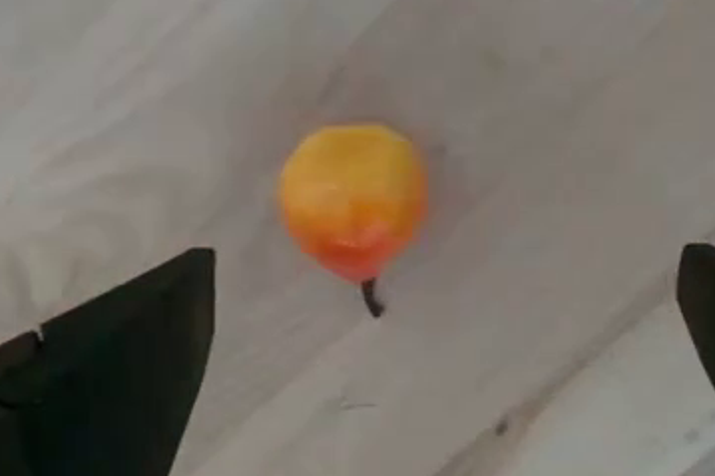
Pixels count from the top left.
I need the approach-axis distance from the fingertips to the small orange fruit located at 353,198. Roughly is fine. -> 2 centimetres forward.
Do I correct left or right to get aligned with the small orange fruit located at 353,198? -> Left for the small orange fruit located at 353,198.
